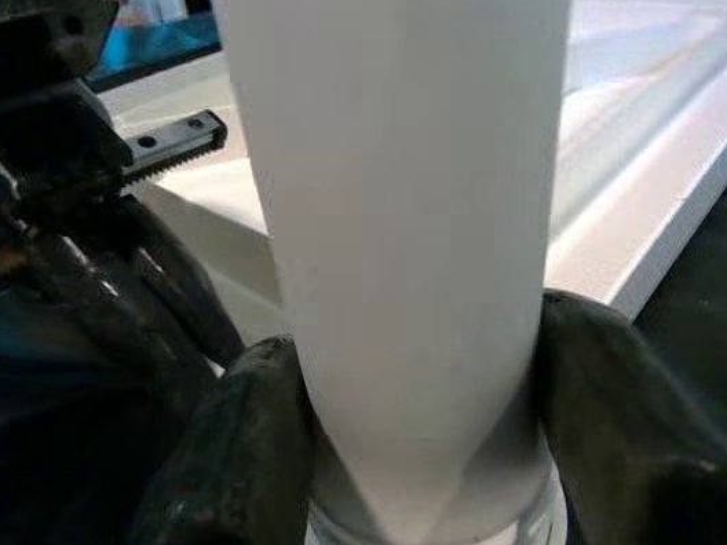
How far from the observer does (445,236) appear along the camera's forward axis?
62mm

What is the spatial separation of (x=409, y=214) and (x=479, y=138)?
1.1 centimetres

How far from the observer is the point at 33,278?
0.140 metres

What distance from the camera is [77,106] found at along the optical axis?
150 millimetres

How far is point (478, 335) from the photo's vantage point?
68 millimetres

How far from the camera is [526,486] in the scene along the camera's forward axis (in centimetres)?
8.5

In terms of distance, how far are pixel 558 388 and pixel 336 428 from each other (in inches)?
1.22

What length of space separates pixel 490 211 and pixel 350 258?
0.017 m

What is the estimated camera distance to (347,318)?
6.7 cm

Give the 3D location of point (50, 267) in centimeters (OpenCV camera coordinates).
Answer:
(-7.5, -0.1, 13.2)

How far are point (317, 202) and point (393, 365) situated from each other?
2.2 cm

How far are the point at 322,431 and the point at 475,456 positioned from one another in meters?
0.022

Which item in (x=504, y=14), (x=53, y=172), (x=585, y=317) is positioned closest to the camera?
(x=504, y=14)

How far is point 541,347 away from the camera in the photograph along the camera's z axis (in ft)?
0.264

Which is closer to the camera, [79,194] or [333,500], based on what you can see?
[333,500]

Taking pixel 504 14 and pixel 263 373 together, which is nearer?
pixel 504 14

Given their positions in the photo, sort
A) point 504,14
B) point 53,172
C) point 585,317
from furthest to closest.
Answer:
point 53,172, point 585,317, point 504,14

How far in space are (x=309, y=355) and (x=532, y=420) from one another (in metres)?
0.035

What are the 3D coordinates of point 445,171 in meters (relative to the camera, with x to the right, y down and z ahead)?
(0.009, -0.011, 0.060)

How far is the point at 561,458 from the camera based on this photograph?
0.077 meters

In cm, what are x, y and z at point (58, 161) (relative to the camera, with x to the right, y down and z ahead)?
(-7.5, -2.7, 13.7)

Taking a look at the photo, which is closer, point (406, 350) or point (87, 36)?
point (406, 350)

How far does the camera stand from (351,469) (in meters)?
0.080
